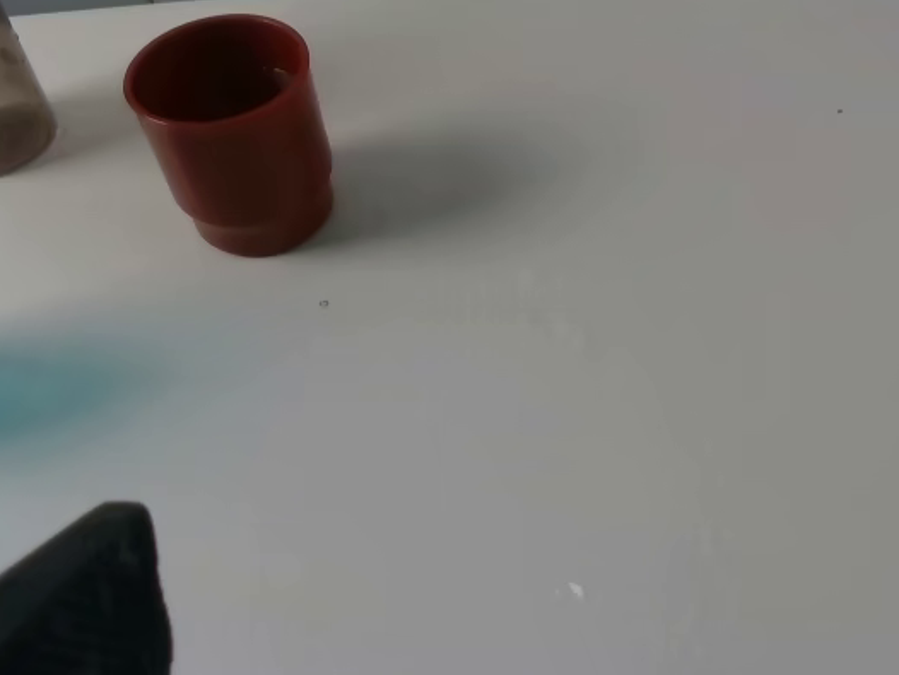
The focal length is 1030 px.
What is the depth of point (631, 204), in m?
0.518
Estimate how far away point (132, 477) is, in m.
0.428
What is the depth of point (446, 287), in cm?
48.8
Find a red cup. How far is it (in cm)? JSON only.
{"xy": [221, 94], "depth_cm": 50.2}
